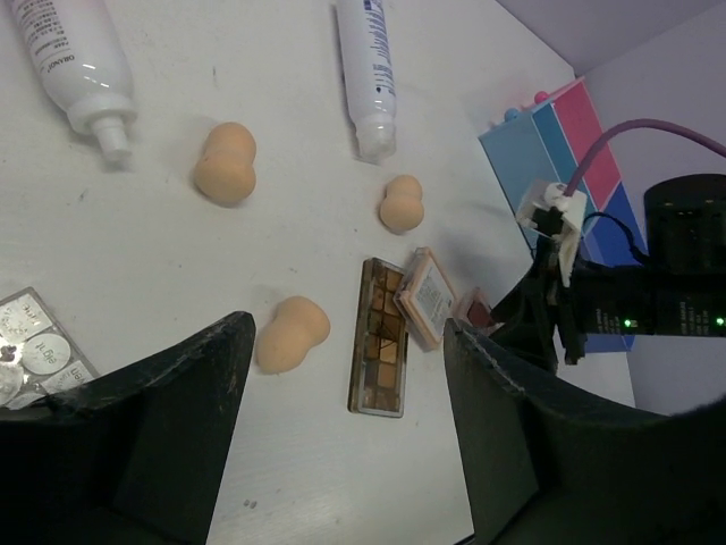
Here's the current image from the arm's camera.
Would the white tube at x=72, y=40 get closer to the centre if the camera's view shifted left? yes
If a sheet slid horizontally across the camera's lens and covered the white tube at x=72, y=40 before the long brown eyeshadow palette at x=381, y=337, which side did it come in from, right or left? left
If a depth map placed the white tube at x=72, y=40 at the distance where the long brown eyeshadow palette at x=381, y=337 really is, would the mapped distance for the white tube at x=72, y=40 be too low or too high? too high
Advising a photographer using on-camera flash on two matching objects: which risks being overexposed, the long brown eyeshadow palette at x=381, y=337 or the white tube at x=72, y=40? the white tube
